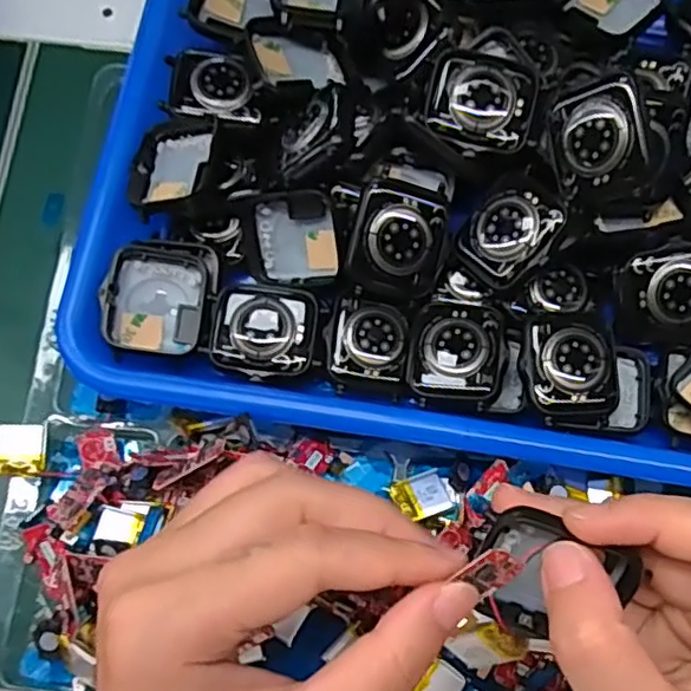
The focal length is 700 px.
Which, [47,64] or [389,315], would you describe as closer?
[389,315]

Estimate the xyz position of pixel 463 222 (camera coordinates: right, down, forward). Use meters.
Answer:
(0.049, -0.047, 0.283)

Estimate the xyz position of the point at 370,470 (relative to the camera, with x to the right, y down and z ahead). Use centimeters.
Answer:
(1.1, 5.3, 28.3)

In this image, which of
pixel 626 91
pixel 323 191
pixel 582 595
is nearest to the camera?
pixel 582 595

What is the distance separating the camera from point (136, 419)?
0.30 meters

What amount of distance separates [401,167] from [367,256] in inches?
1.85

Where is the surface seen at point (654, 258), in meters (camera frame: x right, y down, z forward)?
(0.119, -0.032, 0.260)

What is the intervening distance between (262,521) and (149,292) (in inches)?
5.73

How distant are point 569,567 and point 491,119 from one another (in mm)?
175

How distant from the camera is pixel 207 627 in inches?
6.02

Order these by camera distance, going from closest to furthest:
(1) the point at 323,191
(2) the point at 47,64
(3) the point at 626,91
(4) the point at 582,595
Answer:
(4) the point at 582,595 < (3) the point at 626,91 < (1) the point at 323,191 < (2) the point at 47,64

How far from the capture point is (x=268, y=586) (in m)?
0.16

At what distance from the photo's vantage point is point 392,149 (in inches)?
11.52

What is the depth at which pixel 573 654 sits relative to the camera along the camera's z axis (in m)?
0.15

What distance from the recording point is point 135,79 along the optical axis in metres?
0.31

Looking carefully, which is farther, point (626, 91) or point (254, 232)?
point (254, 232)

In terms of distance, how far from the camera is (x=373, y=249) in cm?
27.3

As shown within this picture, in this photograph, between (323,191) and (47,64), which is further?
(47,64)

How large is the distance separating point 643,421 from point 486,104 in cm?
13.4

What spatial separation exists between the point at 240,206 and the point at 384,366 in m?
0.09

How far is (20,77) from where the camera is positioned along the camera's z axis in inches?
14.59

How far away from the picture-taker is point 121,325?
287 mm

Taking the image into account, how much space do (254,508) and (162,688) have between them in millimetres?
48
